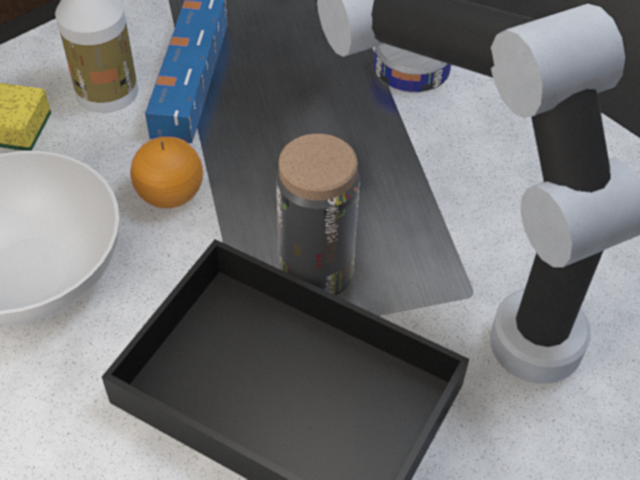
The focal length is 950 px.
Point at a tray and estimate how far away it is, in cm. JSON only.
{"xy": [284, 376], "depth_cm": 80.0}
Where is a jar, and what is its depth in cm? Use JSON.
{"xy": [318, 210], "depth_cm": 74.8}
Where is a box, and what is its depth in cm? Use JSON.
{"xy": [187, 70], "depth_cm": 98.4}
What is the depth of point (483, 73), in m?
0.69
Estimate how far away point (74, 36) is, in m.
0.92
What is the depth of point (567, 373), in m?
0.79
